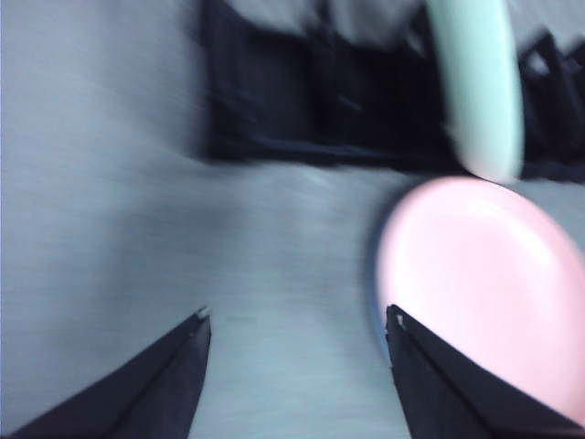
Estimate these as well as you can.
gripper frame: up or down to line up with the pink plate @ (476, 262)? down
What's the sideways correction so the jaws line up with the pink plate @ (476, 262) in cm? right by 14.8
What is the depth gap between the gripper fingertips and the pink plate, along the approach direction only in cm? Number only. 21.1
